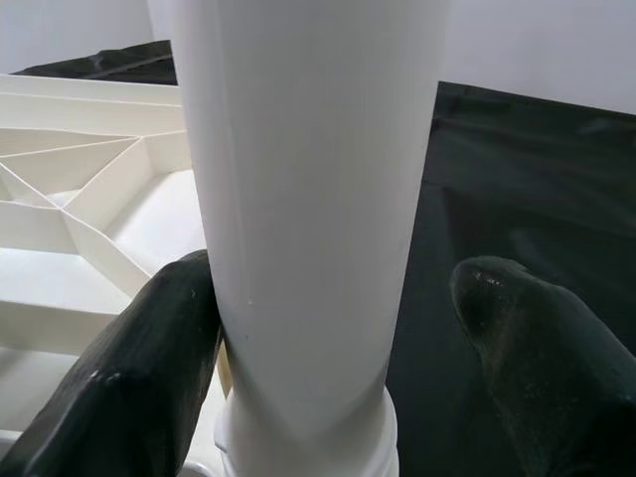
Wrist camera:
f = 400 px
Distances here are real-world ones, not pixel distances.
Next, the distance between the spot at pixel (372, 412) and the spot at pixel (394, 311).
2.3 cm.
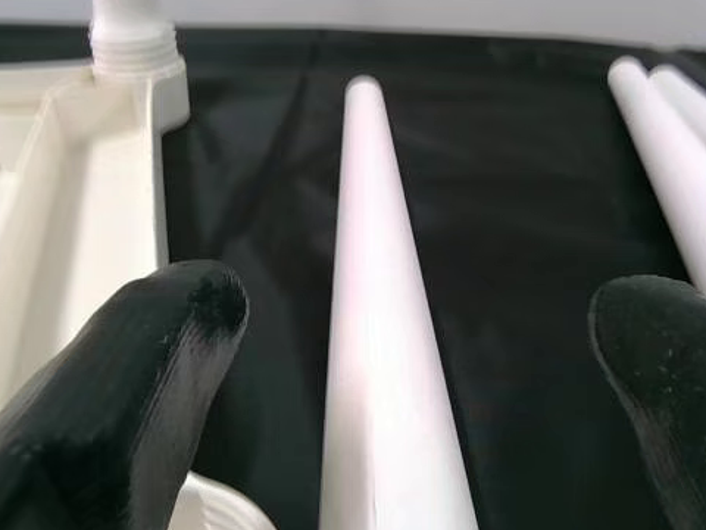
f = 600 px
Next, the distance between the spot at pixel (46, 119) and the spot at pixel (630, 314).
33.4 cm.
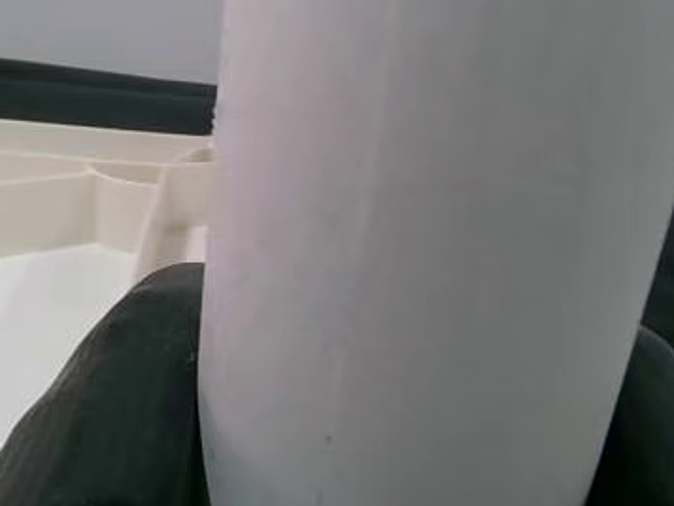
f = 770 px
Next, the distance between the spot at pixel (499, 214) and the spot at pixel (36, 429).
4.0 cm.
